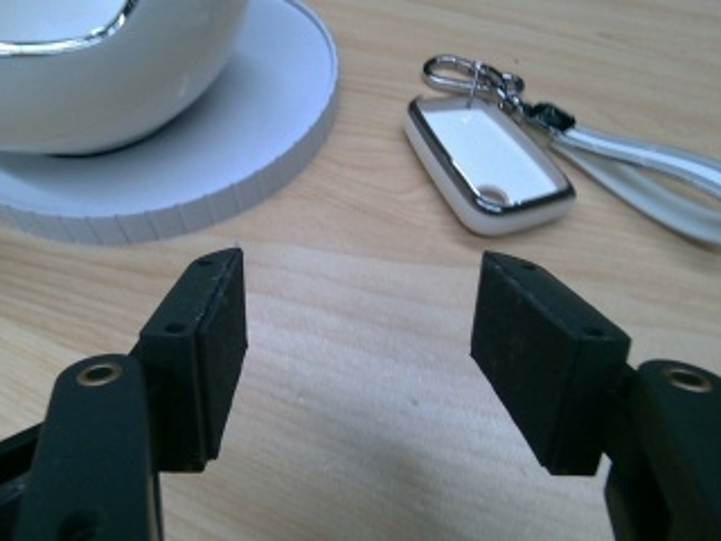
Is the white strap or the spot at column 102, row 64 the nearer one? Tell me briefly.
The spot at column 102, row 64, I think.
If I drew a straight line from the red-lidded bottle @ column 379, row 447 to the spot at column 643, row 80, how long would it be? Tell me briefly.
I don't see a red-lidded bottle.
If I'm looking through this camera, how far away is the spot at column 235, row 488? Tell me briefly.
The camera is 128 mm from the spot at column 235, row 488.
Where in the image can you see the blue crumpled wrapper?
The camera can't see the blue crumpled wrapper from here.
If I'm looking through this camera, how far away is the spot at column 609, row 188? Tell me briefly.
Depth: 193 mm.
